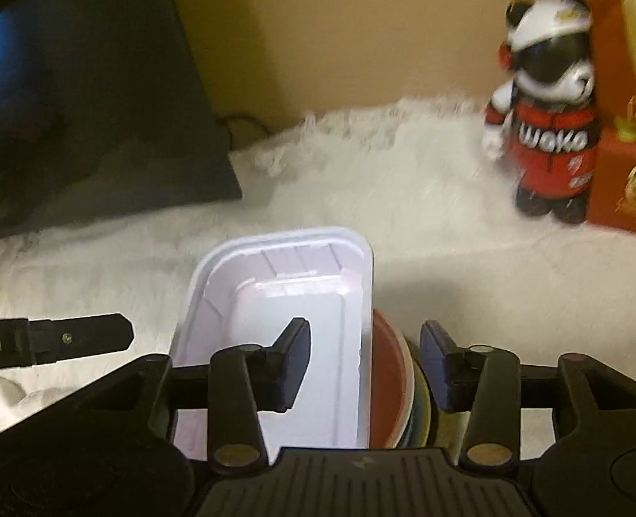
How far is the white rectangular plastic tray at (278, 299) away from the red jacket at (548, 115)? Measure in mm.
284

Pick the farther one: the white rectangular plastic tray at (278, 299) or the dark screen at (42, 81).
dark screen

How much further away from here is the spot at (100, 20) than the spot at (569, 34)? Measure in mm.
87

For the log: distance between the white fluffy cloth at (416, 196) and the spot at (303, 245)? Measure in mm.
248

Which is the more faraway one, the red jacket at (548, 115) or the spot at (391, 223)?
spot at (391, 223)

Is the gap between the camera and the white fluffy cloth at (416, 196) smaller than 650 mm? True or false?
true

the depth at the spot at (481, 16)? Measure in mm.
390

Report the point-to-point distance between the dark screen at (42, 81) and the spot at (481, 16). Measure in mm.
522

